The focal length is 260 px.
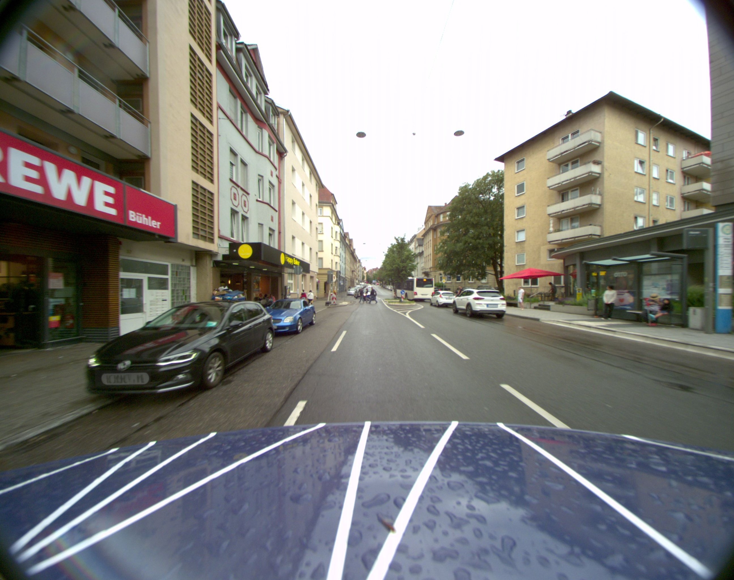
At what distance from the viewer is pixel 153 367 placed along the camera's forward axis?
147 inches

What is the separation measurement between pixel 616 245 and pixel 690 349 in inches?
495

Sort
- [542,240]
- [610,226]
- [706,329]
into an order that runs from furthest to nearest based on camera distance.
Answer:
1. [542,240]
2. [610,226]
3. [706,329]

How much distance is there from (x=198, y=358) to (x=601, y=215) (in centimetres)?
3081

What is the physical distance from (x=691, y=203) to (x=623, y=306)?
31.9 metres

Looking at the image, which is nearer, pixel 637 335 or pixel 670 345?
pixel 670 345

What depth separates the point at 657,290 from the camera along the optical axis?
1016 cm

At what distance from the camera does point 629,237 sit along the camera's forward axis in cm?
1465

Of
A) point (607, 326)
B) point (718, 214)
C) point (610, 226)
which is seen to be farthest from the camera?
point (610, 226)

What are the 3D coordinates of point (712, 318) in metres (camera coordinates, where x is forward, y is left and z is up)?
(9.06, -12.11, -0.89)

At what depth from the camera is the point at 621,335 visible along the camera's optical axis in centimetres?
878

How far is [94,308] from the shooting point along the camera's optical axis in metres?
7.48

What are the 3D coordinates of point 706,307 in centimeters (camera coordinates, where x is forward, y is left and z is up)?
(809, -1062, -46)

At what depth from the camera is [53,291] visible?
6.90 metres

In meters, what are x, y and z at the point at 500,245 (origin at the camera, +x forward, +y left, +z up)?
(35.16, -17.99, 6.49)

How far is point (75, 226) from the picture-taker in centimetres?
607

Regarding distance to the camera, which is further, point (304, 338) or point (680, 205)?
point (680, 205)

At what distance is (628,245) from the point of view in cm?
1578

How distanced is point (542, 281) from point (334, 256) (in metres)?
35.5

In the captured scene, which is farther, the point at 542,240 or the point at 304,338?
the point at 542,240

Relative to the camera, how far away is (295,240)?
81.9ft

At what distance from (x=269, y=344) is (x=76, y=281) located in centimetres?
594

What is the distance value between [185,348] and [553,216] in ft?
102
